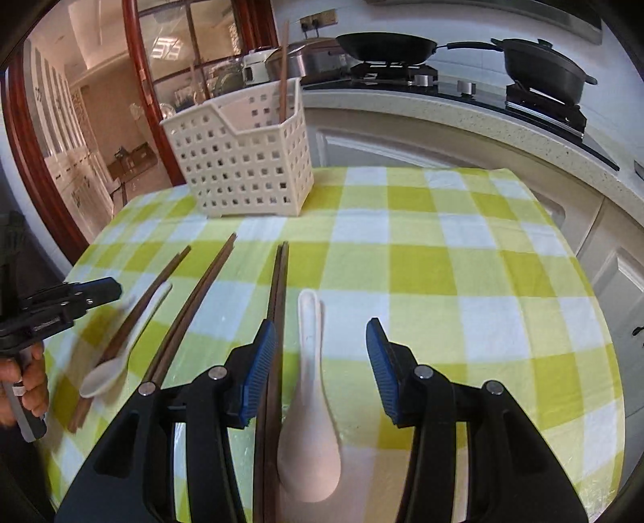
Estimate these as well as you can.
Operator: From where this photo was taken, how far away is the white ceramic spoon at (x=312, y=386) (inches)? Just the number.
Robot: 5.5
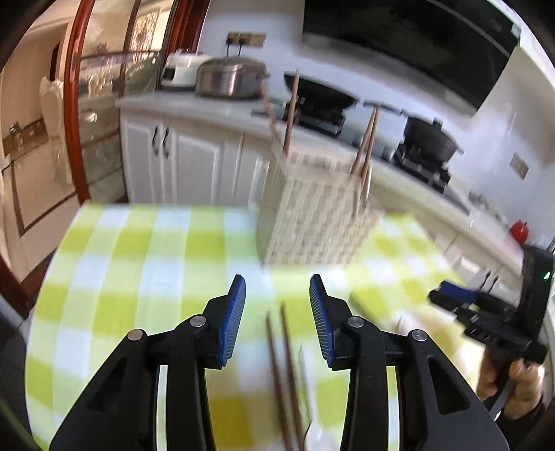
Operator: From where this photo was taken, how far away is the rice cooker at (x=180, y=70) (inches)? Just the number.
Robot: 30.2
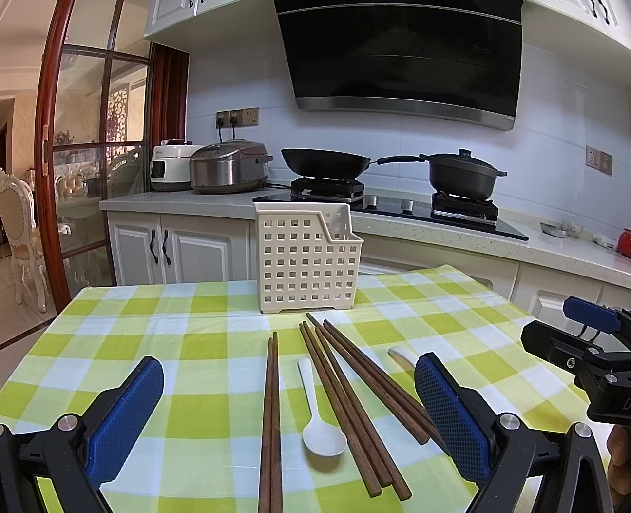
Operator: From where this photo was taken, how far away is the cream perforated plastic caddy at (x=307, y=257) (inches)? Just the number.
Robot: 15.8
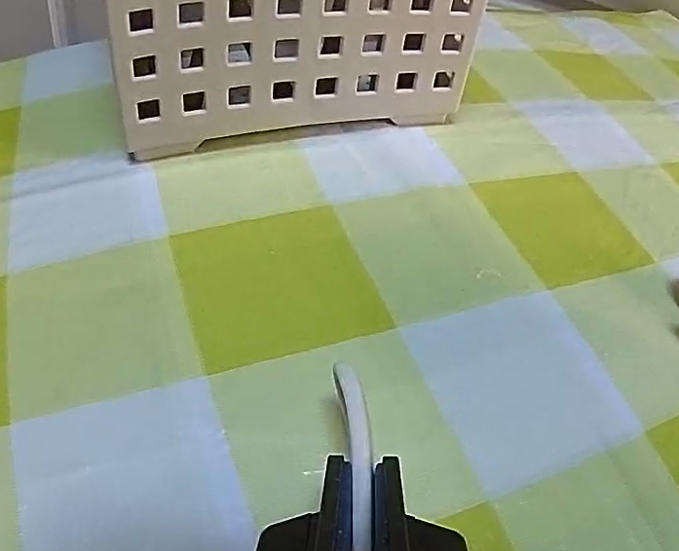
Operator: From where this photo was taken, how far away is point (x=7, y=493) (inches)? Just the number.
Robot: 5.0
